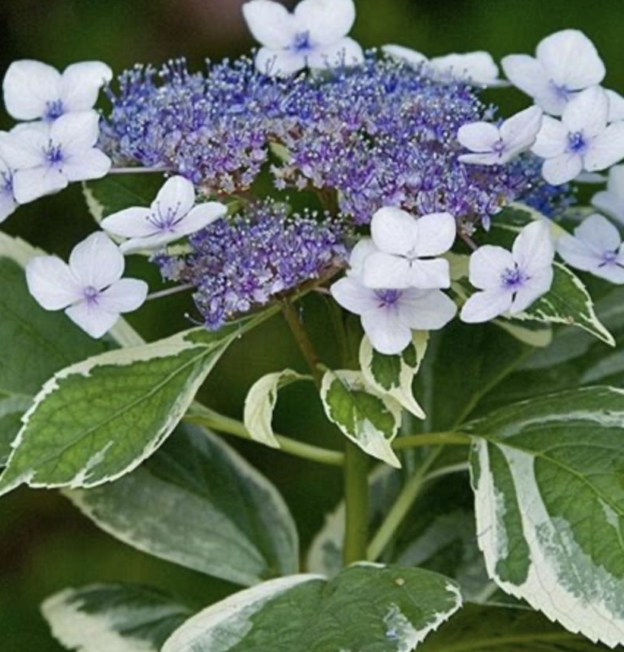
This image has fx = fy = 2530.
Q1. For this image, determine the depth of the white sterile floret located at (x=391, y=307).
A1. Approx. 62.3 cm.

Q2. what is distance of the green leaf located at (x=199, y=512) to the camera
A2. Approx. 75.6 cm.

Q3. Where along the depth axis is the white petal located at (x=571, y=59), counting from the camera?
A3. Approx. 70.2 cm.

